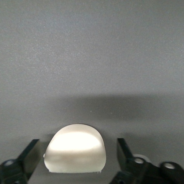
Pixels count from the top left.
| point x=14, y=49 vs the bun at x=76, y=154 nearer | The bun at x=76, y=154 |
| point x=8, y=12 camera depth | 16.5 cm |
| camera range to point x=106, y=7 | 16.8 cm |
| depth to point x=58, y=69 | 17.2 cm |
